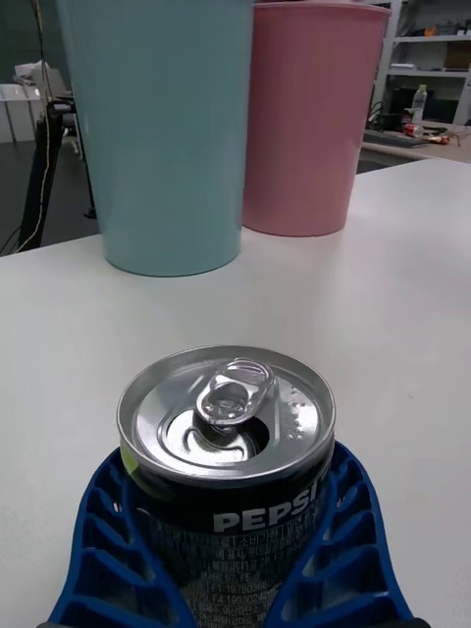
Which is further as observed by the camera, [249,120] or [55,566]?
[249,120]

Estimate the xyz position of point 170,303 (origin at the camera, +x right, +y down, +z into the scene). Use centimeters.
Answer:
(-5.5, -1.1, 33.3)

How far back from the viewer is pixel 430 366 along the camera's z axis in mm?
269

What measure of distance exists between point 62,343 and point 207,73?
0.749 feet

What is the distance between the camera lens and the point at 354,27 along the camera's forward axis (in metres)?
0.351

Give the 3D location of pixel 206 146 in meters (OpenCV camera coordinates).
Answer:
(-0.022, -0.138, 0.313)

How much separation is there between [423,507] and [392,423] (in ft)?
0.169

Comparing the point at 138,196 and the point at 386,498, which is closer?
the point at 386,498

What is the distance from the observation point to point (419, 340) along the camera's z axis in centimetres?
29.5

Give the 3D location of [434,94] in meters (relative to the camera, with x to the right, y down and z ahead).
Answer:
(3.238, -3.577, 6.160)

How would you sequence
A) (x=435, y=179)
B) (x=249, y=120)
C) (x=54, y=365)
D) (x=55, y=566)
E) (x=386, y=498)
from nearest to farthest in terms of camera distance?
(x=55, y=566) < (x=386, y=498) < (x=54, y=365) < (x=249, y=120) < (x=435, y=179)

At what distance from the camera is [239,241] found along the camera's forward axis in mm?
416

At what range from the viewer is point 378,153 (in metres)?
1.578

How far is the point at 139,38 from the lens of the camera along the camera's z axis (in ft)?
0.858

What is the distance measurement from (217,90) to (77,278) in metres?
0.208

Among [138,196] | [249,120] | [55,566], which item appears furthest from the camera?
[249,120]

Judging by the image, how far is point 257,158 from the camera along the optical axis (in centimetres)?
43.1

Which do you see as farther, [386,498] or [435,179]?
[435,179]

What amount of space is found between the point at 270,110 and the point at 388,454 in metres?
0.347

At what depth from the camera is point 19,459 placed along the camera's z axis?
0.199m

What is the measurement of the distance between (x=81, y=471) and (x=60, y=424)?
0.037m

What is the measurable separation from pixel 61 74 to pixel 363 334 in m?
6.854

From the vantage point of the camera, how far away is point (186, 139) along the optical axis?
30.4cm
